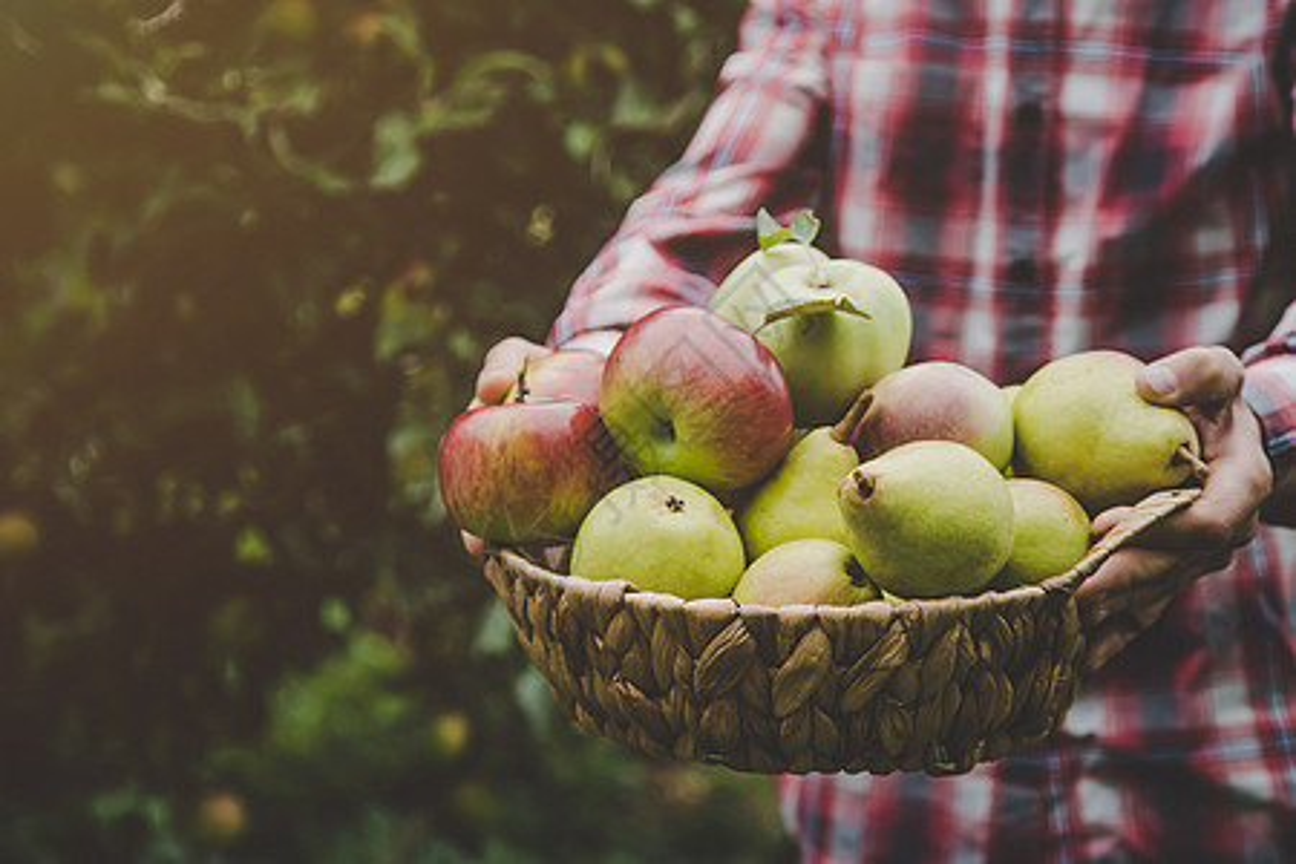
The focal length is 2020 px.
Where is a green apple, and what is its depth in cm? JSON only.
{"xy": [825, 326], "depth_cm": 88.0}
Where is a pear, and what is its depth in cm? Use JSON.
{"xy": [1101, 433], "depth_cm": 84.8}
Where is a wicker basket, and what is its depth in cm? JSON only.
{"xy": [810, 669], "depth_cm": 75.1}
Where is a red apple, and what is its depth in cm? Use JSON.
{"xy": [695, 398], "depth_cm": 85.0}
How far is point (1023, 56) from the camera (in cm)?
107.4
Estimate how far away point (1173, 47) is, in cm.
105.3
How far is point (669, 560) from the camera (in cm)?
80.3
